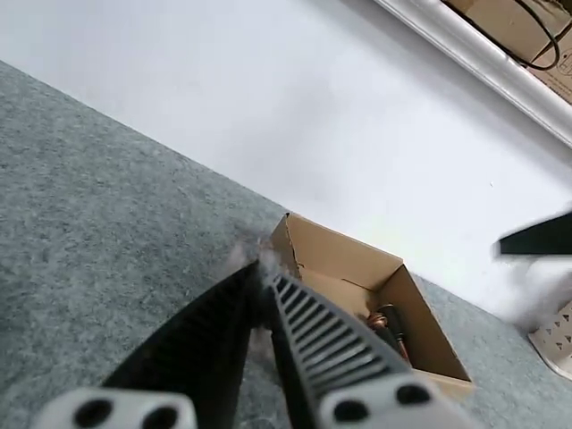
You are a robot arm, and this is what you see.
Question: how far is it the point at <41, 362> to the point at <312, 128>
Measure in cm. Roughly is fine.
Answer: 34cm

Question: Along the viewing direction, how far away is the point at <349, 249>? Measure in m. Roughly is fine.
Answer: 0.41m

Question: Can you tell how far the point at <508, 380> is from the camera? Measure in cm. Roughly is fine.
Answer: 47cm

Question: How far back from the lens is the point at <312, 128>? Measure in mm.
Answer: 453mm

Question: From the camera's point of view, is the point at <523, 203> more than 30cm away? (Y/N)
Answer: Y

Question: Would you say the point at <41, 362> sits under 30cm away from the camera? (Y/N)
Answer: Y

